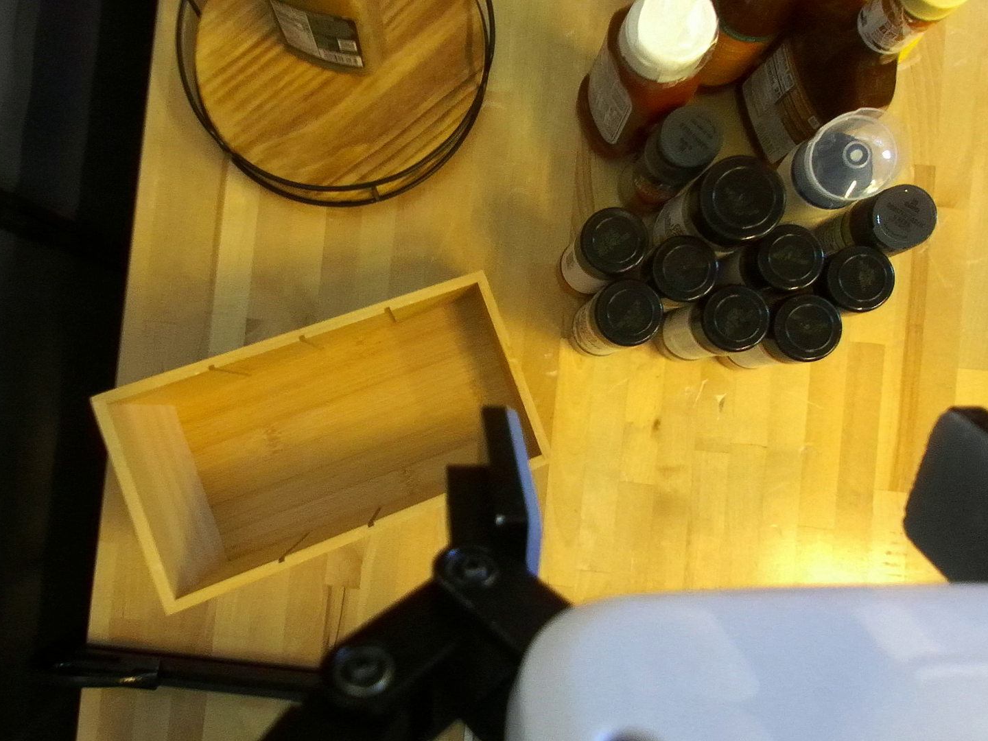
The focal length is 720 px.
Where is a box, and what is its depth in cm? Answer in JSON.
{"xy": [287, 441], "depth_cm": 57.2}
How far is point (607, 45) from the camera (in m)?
0.485
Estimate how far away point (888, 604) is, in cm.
7.8
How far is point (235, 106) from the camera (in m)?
0.565
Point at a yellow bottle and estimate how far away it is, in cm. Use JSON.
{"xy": [323, 37], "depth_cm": 51.0}
